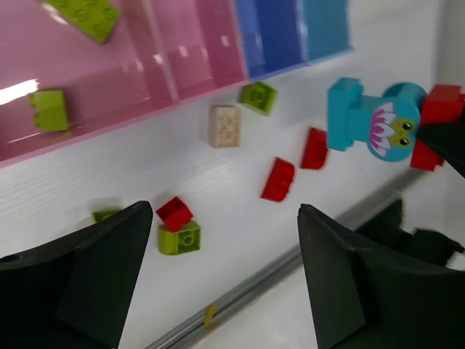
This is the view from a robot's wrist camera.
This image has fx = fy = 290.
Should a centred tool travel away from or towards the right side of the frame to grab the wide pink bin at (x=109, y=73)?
Away from.

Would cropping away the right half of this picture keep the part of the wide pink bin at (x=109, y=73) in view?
Yes.

